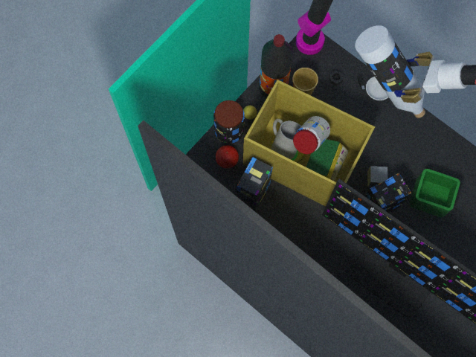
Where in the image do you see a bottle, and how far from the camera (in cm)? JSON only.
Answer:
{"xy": [274, 64], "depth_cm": 200.9}

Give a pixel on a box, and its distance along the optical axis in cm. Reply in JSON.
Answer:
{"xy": [254, 183], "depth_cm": 197.9}

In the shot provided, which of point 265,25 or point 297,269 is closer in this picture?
point 297,269

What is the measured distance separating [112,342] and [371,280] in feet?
4.100

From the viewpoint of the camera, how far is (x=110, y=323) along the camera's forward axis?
289.4 centimetres

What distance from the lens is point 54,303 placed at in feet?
9.570

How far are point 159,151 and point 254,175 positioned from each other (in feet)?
1.040

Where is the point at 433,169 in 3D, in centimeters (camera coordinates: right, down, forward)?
(58.7, -2.6, 217.1)

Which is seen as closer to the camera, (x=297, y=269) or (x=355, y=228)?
(x=297, y=269)

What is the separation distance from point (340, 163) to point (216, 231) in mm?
416

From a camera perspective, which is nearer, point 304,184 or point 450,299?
point 450,299

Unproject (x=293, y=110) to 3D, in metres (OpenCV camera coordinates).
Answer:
(0.164, -0.201, 2.134)

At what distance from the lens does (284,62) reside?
200.8 centimetres

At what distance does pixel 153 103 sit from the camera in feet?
7.901

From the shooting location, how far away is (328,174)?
6.703 feet

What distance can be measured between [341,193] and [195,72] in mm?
947

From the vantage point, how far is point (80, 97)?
10.461 ft

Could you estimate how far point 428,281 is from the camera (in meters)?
1.919

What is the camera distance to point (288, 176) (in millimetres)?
2059
